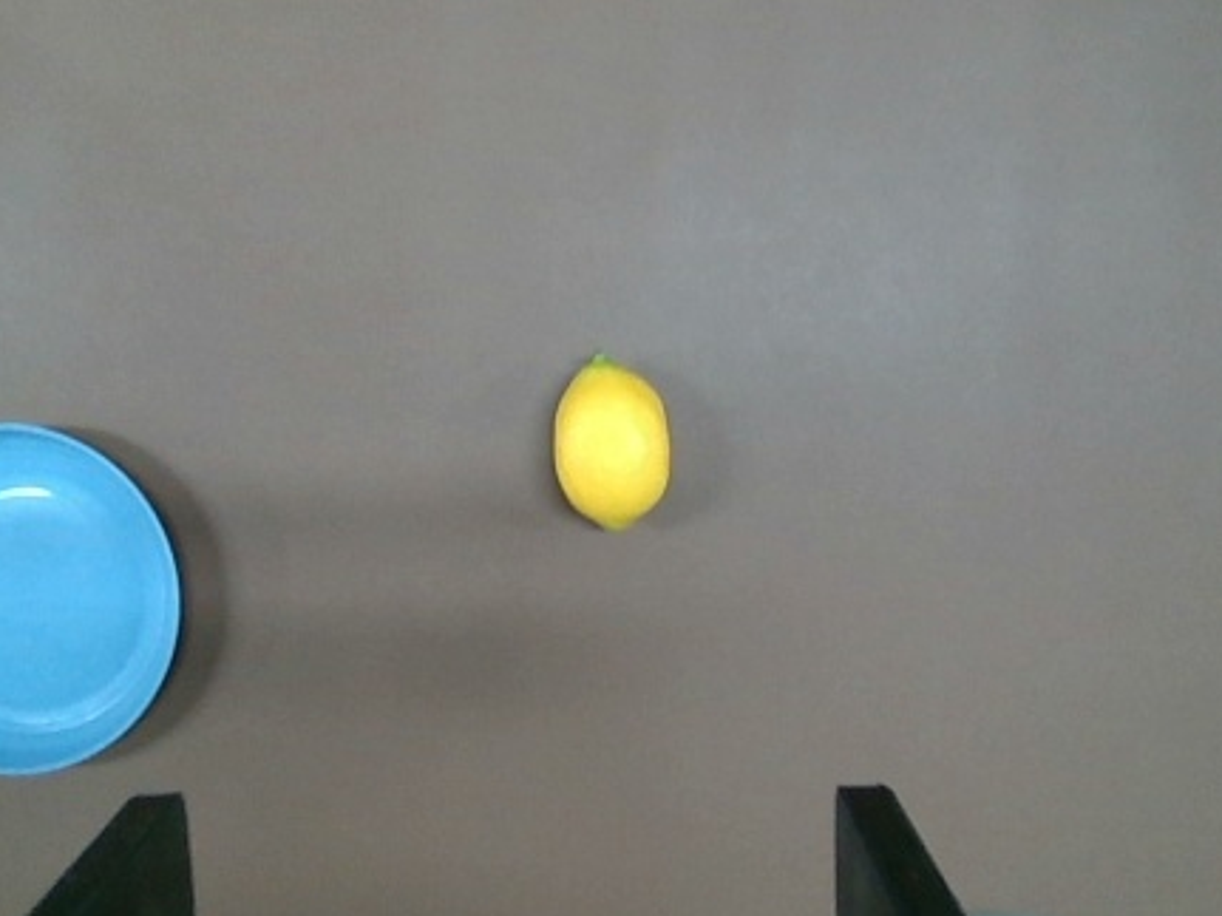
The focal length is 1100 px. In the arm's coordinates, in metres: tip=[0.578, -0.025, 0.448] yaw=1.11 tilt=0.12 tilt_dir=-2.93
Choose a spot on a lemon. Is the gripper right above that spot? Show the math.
Lemon: pixel (611, 412)
Spot straight below the gripper: (616, 500)
Gap right in the picture ≈ -0.003 m
Gap up in the picture ≈ 0.046 m
Picture right, in the arm's axes = (cos(yaw), sin(yaw)) = (cos(1.11), sin(1.11)) = (0.445, 0.896)
Picture up, in the arm's axes = (-sin(yaw), cos(yaw)) = (-0.896, 0.445)
Move = gap right · picture right + gap up · picture up = -0.003 · (0.445, 0.896) + 0.046 · (-0.896, 0.445) = (-0.043, 0.018) m
Goal = tip + move = (0.578, -0.025) + (-0.043, 0.018) = (0.535, -0.007) m
Length of the move = √((-0.043)² + 0.018²) = 0.047 m
Lined up (within 0.02 m)? 0.047 ≥ 0.02, so no
